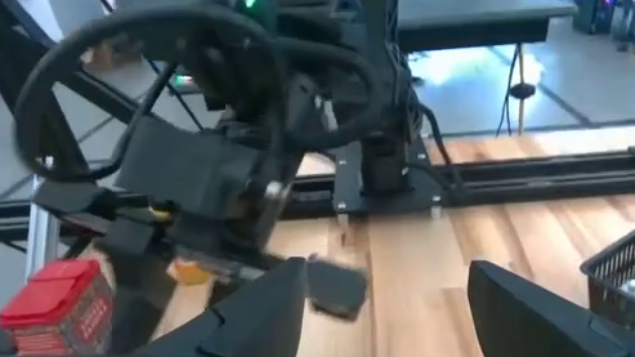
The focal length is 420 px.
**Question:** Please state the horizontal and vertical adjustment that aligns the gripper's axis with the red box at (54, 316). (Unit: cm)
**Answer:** Shift 22 cm to the left and 12 cm down.

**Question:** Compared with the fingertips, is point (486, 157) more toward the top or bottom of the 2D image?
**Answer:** Point (486, 157) is closer to the top edge than the fingertips.

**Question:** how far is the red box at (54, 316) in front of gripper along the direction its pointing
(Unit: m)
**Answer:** 0.15 m along the approach axis.

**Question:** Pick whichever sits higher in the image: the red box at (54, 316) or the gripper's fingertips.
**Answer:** The gripper's fingertips are higher in the image.

